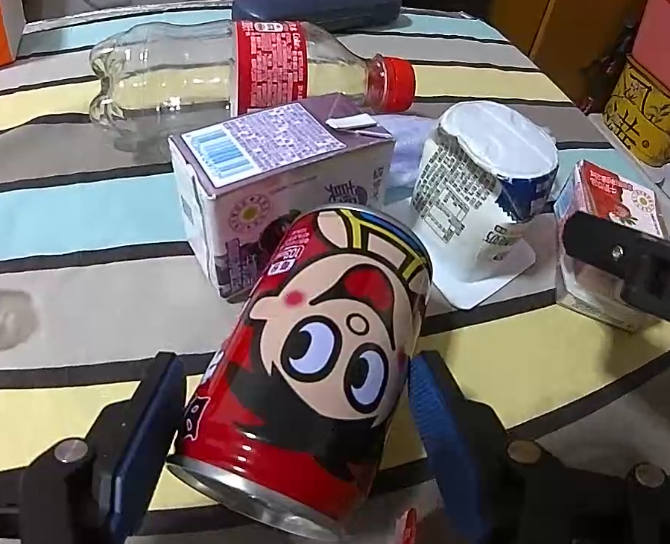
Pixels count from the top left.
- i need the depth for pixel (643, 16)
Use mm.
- About 681 mm.
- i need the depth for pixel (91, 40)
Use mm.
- About 276 mm.
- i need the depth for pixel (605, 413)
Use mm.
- About 158 mm.
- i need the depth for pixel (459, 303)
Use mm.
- About 181 mm.
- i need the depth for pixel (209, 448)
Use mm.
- About 89 mm.
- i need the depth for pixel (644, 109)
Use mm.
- About 767 mm.
